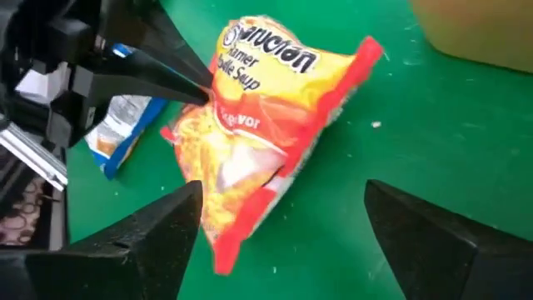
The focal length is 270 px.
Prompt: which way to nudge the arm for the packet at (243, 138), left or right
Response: Left.

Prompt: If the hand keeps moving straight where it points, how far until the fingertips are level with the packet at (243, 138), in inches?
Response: 1.5 inches.

